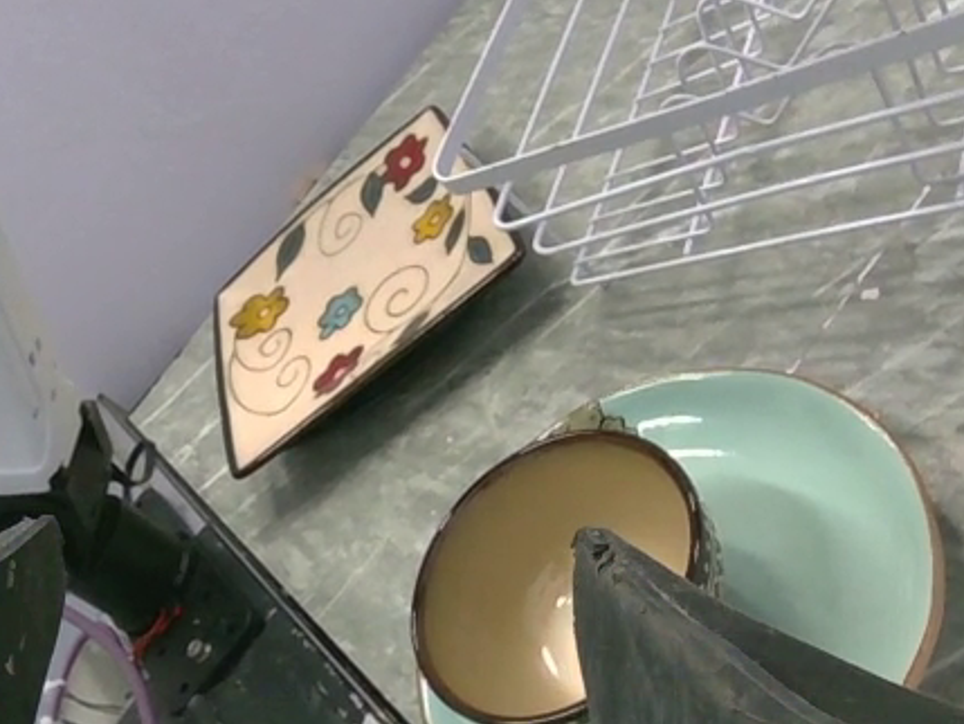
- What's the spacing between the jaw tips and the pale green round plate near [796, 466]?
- My estimate: 26.8 cm.
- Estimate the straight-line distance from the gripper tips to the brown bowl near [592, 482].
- Something like 23.1 cm.
